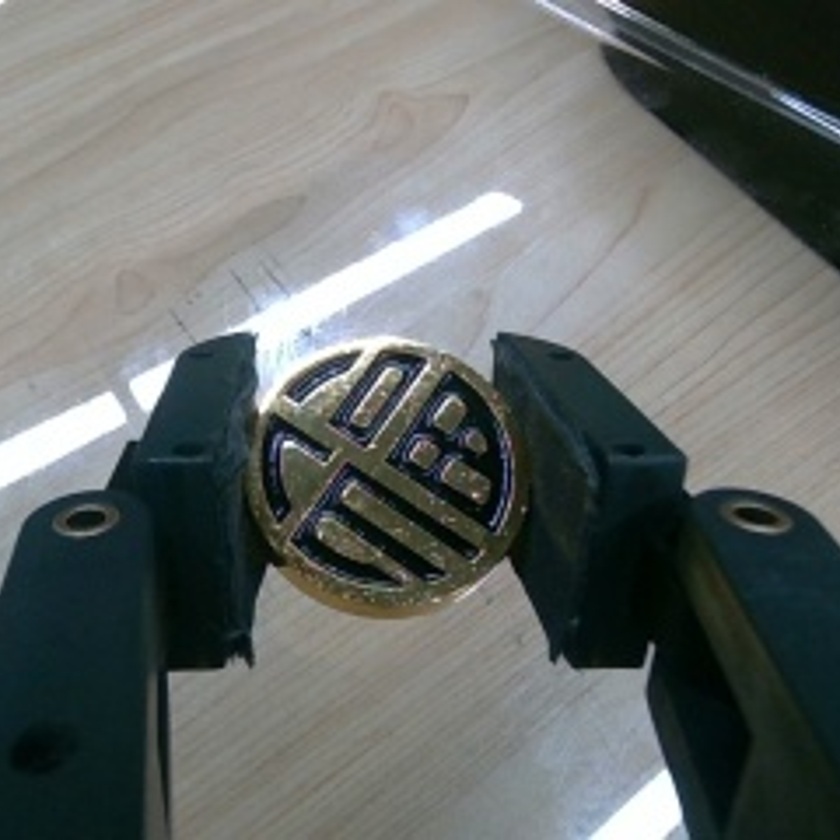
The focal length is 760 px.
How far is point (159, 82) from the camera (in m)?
0.248
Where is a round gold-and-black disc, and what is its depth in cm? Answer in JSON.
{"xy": [386, 481], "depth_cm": 9.3}
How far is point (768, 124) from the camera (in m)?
0.208
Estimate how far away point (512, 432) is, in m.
0.096
